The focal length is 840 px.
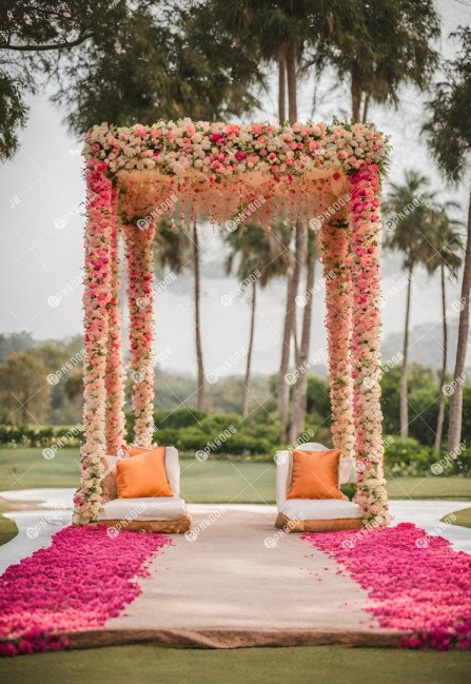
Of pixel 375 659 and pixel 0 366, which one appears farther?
pixel 0 366

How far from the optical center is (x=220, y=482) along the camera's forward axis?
16931 mm

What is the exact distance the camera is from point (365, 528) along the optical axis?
373 inches

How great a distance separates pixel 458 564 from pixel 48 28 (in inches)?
603

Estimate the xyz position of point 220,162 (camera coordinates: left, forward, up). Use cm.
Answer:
(17, 945, 202)

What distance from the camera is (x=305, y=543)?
29.0 feet

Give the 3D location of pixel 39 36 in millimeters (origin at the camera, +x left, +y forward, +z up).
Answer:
(4212, 18083, 6567)

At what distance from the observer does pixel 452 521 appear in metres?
10.9

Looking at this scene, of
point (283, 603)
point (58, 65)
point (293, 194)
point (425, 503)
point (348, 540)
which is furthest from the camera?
point (58, 65)

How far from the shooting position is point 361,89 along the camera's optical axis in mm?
21779

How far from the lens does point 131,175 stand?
9864 millimetres

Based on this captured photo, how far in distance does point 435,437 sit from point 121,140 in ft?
79.6

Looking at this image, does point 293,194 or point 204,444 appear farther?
point 204,444

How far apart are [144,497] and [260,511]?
2.56 m

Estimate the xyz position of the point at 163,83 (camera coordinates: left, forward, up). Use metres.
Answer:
(1.83, 21.44, 6.58)

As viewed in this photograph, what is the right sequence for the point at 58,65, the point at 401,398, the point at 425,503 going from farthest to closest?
the point at 401,398 → the point at 58,65 → the point at 425,503

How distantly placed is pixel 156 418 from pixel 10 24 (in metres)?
15.6

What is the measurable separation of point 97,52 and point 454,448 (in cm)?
1335

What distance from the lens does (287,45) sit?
752 inches

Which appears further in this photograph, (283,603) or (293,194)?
(293,194)

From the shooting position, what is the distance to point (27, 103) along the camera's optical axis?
1763cm

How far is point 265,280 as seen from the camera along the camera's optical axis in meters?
34.0

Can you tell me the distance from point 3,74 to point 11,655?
14665 mm
